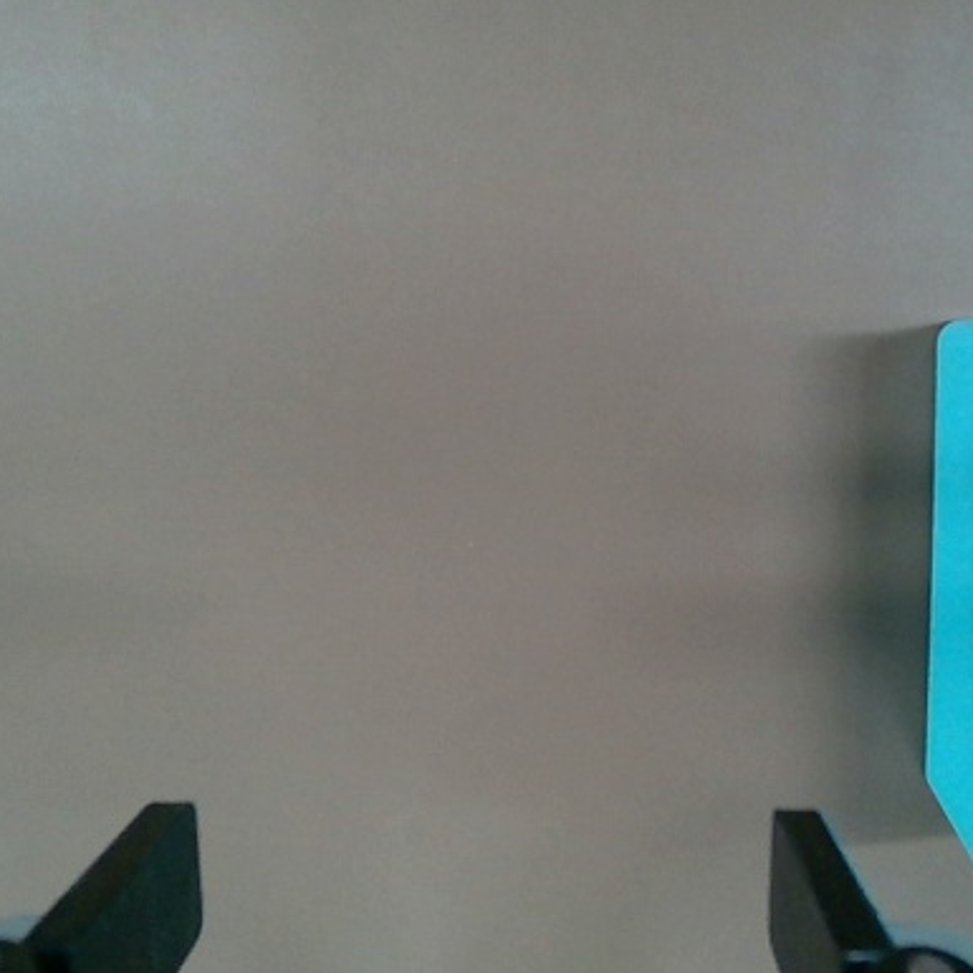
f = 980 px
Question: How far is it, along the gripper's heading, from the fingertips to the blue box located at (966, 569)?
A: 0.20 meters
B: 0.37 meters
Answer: B

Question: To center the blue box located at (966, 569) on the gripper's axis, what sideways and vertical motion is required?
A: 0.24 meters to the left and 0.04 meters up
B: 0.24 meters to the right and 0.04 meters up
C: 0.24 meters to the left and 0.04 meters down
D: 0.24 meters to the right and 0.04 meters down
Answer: D

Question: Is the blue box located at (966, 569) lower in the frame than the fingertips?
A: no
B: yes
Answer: A

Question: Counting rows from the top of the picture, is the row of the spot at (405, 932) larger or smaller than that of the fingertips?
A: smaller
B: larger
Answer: B

